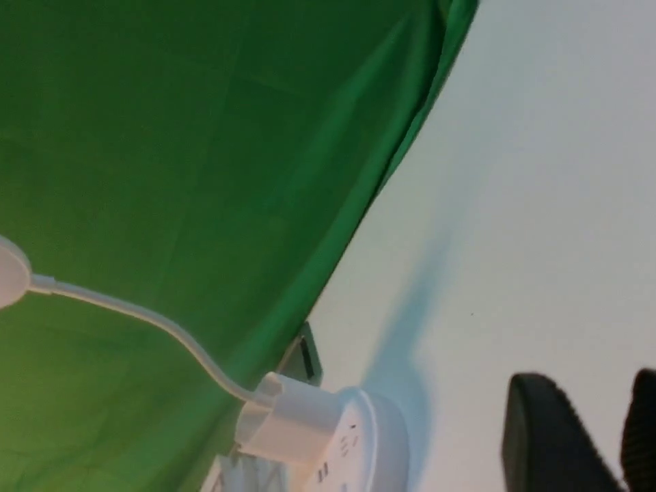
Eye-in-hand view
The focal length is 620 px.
Query: Quick one: depth of point column 457, row 240 in cm? Roughly is fine. Reply in plain English.
Result: Roughly 50 centimeters from the viewpoint.
Query: Is it the case that point column 558, row 47 is closer to the camera than point column 574, row 371? Write 1 for yes and 0 for no.
Result: 0
Query: What's the camera's distance to point column 398, row 426 in cm? Roughly is fine. Reply in plain English.
Result: 45 centimeters from the camera.
Query: How far does the camera sit from point column 98, row 324 in cm? Roughly is fine. Reply in plain English.
Result: Estimated at 68 centimeters.
Query: So is point column 238, row 254 further from the camera than 100 centimeters, would you say? Write 1 for yes and 0 for no.
Result: 0
